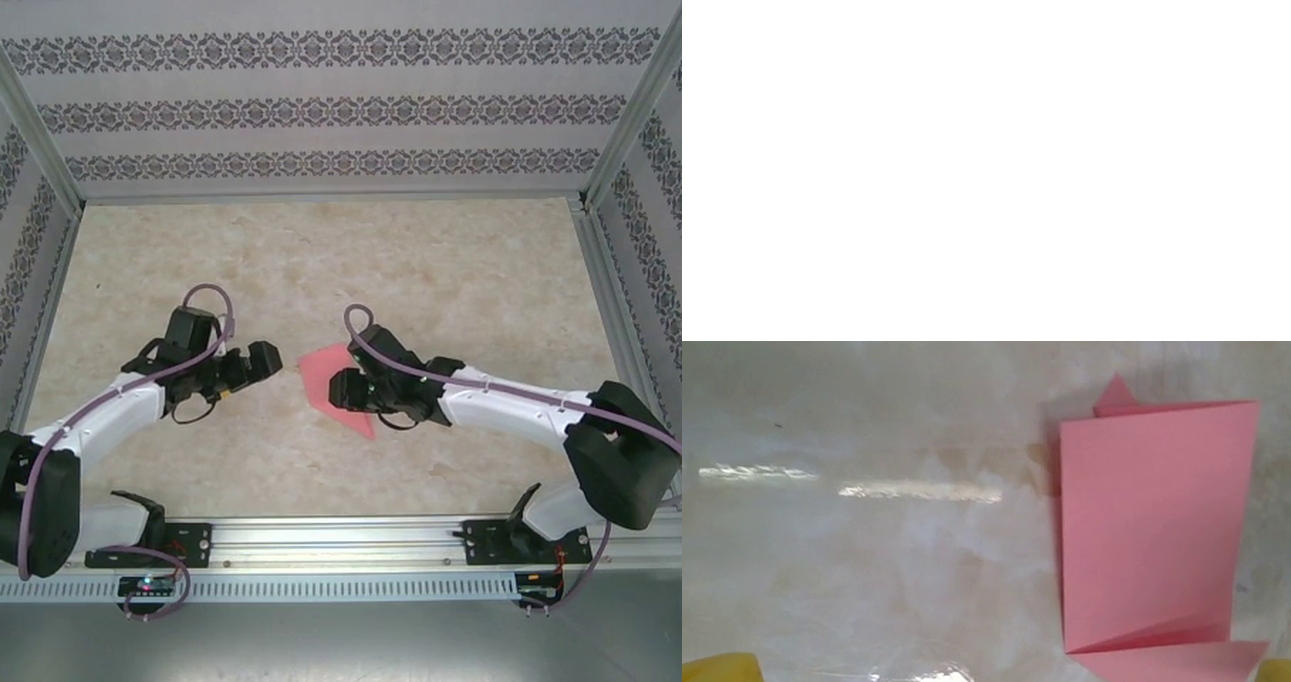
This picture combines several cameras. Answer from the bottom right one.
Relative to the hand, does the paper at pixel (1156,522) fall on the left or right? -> Right.
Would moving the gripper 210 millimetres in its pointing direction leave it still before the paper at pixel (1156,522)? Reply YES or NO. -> NO.
